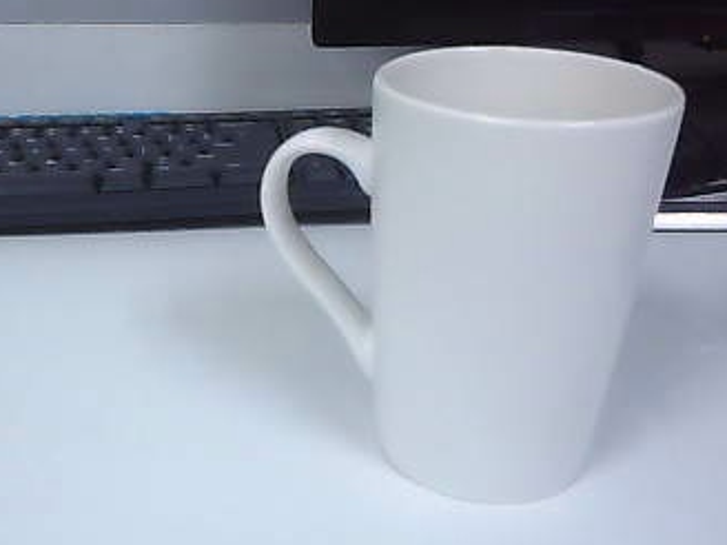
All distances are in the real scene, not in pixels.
distance from point [36, 311] to point [98, 295] is roughly 28 mm
From the viewpoint of this photo, point [324, 344] is 397 mm away.
The depth of point [388, 220] is 292 mm.
The photo places point [386, 34] at a depth of 511 mm.
Between point [663, 402] and point [335, 27], the one that lies farther from the camera is point [335, 27].
